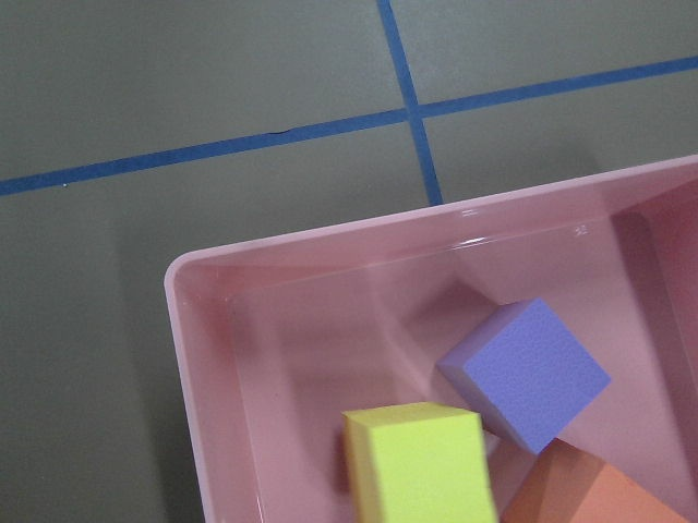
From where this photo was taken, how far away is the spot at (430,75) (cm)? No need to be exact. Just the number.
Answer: 37
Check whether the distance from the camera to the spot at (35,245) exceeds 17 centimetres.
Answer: yes
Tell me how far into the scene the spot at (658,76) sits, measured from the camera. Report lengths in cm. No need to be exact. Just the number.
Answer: 39
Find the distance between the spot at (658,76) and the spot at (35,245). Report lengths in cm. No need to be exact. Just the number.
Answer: 47
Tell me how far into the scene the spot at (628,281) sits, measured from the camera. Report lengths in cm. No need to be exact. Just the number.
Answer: 36
